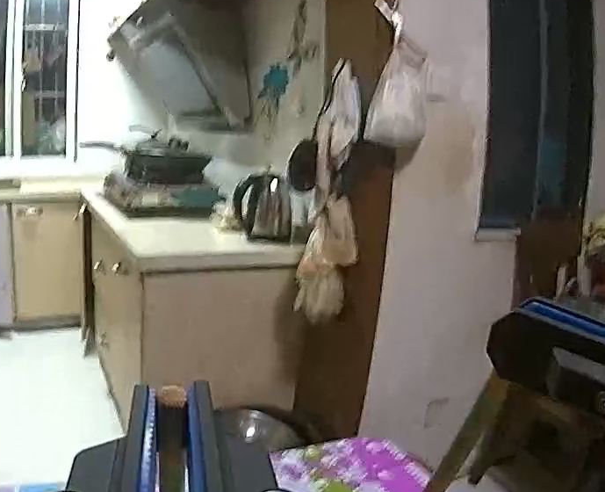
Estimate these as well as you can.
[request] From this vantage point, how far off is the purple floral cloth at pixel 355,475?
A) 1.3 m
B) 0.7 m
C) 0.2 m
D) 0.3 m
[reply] B
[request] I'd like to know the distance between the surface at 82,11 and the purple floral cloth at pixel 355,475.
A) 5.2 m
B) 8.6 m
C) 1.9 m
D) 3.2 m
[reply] D
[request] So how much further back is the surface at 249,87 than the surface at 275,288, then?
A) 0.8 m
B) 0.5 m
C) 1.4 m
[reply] B
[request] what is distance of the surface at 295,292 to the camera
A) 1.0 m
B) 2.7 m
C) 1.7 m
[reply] C
